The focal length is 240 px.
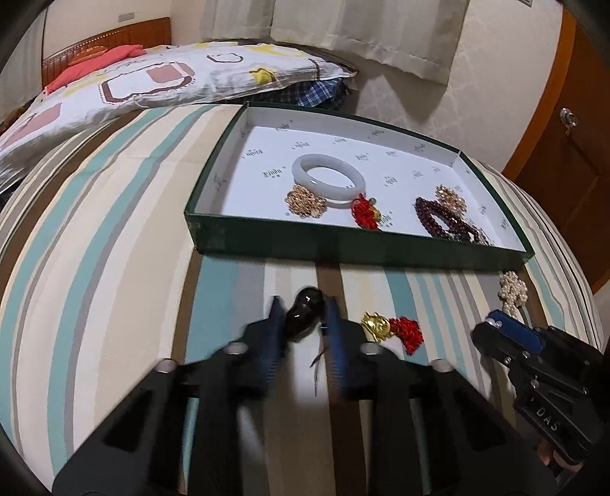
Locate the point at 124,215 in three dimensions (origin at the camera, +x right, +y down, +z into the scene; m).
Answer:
(-0.146, -0.025, 0.148)

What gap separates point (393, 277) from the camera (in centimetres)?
15.8

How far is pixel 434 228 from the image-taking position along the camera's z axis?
0.193 m

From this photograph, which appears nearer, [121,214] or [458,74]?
[121,214]

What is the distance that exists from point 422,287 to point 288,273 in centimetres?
9.8

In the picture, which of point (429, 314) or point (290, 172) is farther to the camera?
point (290, 172)

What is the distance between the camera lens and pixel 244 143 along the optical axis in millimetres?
238

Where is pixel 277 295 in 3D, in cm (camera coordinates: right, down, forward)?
(-1.6, 2.8, 13.4)

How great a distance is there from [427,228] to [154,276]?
0.223 m

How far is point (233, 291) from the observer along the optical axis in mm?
131

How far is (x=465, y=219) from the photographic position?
8.97 inches

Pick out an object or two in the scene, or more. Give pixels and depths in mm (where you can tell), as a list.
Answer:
- patterned quilt (153, 84): 379 mm
- white bangle (329, 180)
- wooden door (564, 126)
- green tray (343, 248): 144 mm
- black gourd pendant (303, 315): 117 mm

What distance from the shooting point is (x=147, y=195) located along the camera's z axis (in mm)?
167

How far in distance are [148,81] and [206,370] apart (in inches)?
26.03

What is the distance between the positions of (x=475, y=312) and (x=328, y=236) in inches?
5.46

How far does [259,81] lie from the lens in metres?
0.549

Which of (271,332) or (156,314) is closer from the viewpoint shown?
(271,332)

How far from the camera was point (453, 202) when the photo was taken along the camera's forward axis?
8.93 inches
